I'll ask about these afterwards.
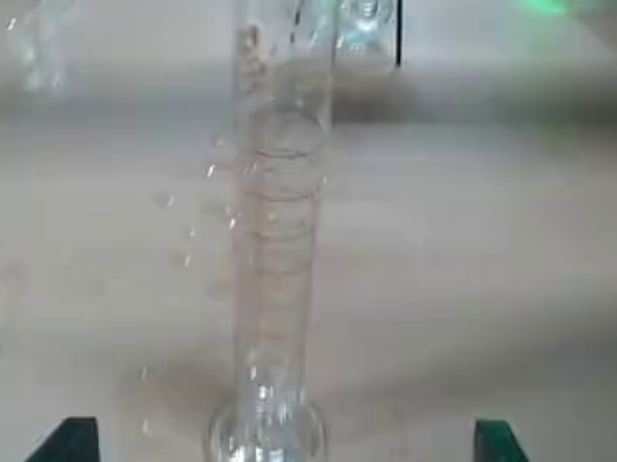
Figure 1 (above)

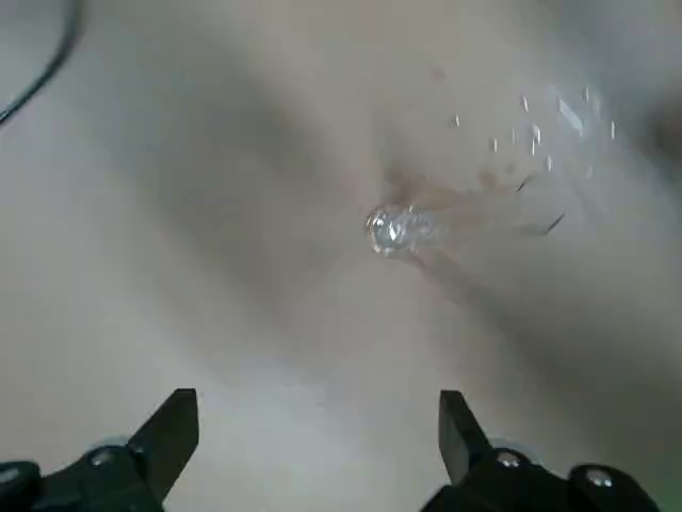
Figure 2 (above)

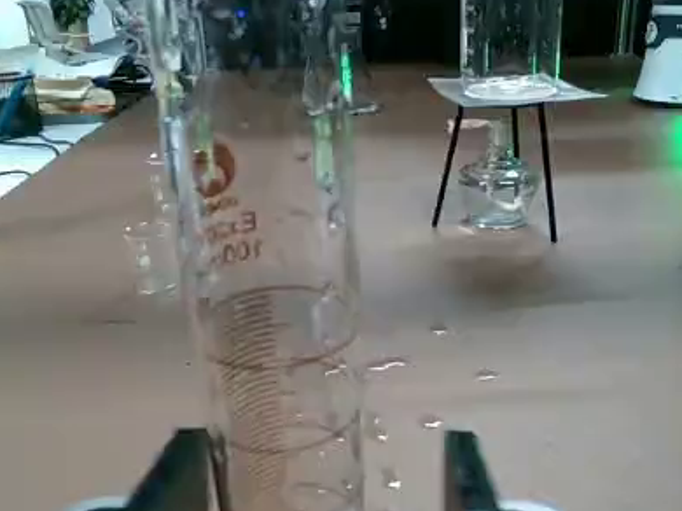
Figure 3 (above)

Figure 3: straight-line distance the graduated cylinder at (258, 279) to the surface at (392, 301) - 16 inches
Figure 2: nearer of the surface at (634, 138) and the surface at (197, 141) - The surface at (197, 141)
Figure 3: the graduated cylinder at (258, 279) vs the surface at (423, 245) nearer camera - The graduated cylinder at (258, 279)
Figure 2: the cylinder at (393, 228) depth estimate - 18 inches
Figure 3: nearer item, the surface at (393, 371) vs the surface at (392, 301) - The surface at (393, 371)
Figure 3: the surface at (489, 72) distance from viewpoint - 23 inches
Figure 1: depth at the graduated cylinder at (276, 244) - 10 inches
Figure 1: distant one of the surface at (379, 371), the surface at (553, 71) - The surface at (553, 71)
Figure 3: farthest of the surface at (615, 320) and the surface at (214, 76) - The surface at (615, 320)
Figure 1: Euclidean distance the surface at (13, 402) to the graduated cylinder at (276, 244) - 7 inches
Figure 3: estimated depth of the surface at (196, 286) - 5 inches
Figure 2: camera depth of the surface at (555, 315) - 20 inches
